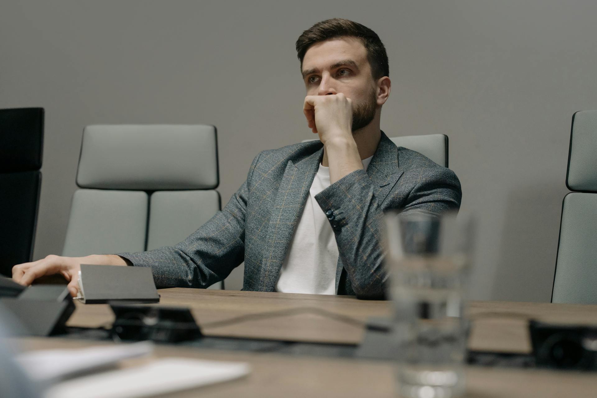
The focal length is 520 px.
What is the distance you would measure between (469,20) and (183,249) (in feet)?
5.65

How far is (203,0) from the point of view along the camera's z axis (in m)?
2.56

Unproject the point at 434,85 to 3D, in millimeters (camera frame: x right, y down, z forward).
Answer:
(606, -507, 2312)

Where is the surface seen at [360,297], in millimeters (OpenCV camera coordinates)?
(113, 179, 949)

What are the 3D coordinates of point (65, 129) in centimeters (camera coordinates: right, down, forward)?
(-121, -36, 270)

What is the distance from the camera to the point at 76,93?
2.70 metres

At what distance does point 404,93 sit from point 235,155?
852 millimetres

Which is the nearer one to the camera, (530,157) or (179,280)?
(179,280)

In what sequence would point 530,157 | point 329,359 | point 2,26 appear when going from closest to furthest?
point 329,359 < point 530,157 < point 2,26

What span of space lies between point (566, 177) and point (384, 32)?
3.91ft

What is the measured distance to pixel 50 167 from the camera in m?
2.70

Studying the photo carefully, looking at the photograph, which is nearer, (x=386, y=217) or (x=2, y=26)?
(x=386, y=217)

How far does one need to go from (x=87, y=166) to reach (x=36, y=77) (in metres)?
1.19

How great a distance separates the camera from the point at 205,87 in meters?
2.57

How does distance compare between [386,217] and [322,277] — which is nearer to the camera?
[386,217]

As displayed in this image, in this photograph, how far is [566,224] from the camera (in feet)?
4.70

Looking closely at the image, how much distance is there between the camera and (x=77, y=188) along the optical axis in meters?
2.72

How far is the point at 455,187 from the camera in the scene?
4.09ft

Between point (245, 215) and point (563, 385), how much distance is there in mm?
1068

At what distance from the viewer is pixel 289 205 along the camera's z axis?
1.28m

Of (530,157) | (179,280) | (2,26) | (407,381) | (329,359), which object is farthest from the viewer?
(2,26)

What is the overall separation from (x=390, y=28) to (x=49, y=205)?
1921mm

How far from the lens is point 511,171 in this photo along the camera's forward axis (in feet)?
7.30
